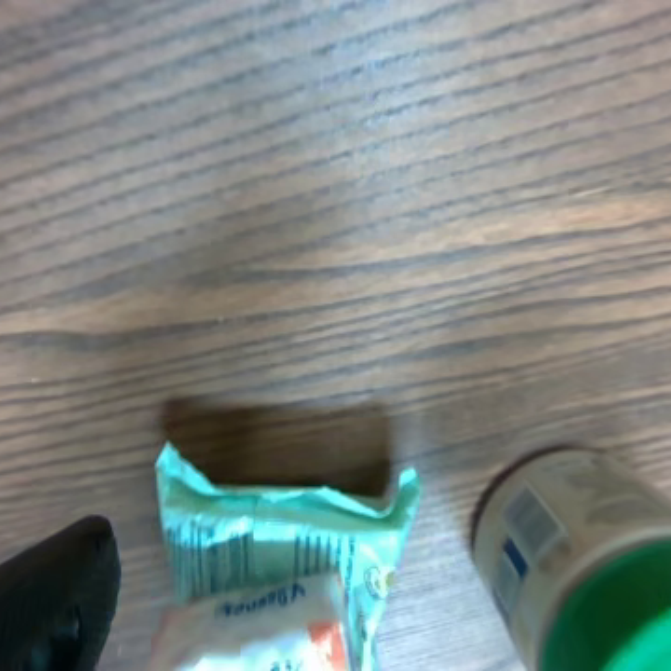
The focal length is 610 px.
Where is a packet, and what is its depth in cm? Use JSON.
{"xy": [254, 537], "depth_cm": 17.2}
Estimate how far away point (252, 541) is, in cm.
17.3
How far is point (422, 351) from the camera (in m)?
0.199
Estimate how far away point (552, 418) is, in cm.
21.1
